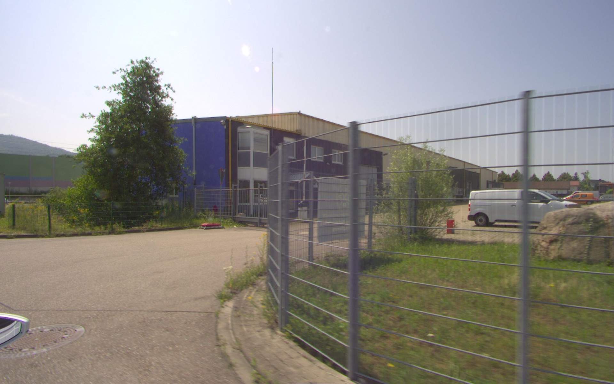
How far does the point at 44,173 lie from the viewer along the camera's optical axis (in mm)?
48246

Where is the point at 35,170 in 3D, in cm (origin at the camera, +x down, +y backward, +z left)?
(-398, -4733, 4106)

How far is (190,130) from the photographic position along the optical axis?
78.3 feet

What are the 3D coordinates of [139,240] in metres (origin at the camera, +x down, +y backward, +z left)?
(1.47, -11.30, 6.05)

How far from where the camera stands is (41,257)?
26.5 ft

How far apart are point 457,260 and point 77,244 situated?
1170 centimetres

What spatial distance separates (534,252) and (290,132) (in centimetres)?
2025

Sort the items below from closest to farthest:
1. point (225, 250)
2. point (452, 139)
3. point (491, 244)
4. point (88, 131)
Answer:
1. point (452, 139)
2. point (225, 250)
3. point (491, 244)
4. point (88, 131)

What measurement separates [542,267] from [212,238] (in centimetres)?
1024

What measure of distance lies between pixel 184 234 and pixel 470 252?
418 inches

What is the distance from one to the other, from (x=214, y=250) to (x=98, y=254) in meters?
3.04

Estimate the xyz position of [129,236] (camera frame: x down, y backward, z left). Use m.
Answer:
(1.47, -12.22, 6.91)

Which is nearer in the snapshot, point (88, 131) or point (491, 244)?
point (491, 244)

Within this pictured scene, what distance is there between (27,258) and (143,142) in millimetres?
12271

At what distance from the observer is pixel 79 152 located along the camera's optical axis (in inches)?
722

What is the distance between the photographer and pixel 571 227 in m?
7.20

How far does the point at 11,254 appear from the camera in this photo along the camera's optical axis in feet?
27.4

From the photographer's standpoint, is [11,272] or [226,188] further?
[226,188]

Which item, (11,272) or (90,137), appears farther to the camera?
(90,137)

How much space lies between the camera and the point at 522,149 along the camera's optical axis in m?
1.87

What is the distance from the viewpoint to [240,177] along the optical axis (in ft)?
71.6

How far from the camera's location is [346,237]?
8082 mm

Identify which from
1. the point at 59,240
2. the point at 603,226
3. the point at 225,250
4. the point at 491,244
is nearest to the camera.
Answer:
the point at 603,226
